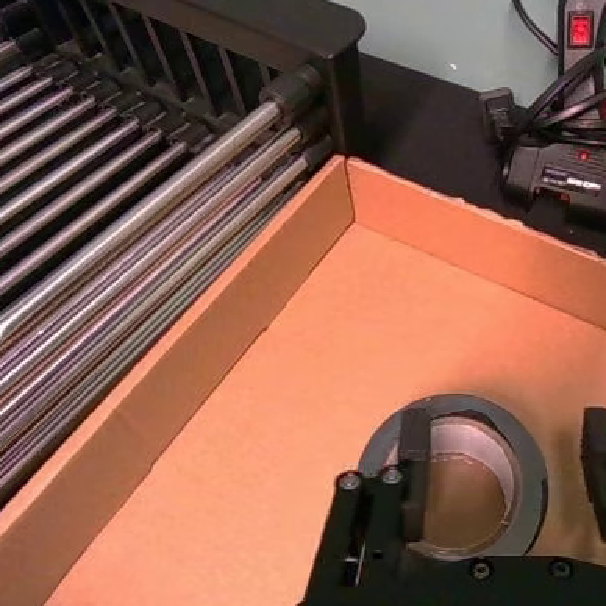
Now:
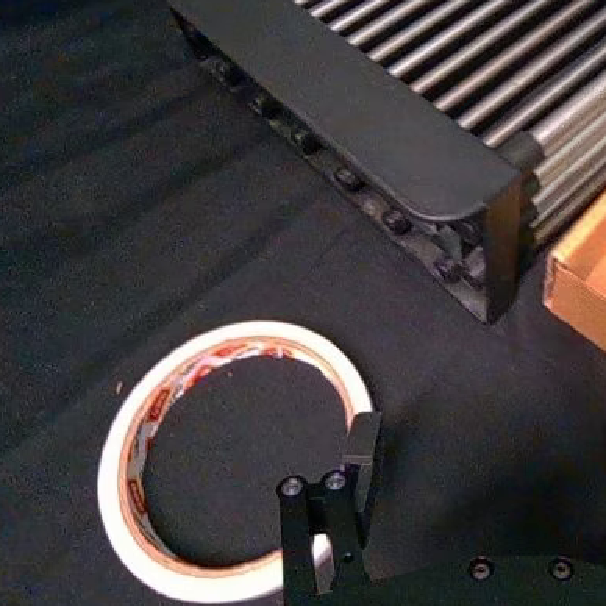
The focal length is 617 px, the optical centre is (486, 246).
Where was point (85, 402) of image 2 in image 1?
out of view
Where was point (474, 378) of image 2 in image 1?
out of view
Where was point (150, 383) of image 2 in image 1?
out of view
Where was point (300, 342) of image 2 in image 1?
out of view
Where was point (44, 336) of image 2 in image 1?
out of view
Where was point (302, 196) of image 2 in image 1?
out of view
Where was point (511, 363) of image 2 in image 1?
out of view
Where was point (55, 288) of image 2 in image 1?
out of view
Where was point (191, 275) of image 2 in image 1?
out of view
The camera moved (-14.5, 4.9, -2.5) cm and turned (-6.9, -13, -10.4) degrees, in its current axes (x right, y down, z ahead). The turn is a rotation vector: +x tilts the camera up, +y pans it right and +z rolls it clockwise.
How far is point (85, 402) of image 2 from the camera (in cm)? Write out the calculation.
Match in image 1: out of view, so can't triangulate
Estimated depth ≈ 23.0 cm
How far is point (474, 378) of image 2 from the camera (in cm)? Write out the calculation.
Match in image 1: out of view, so can't triangulate
Estimated depth ≈ 23.0 cm
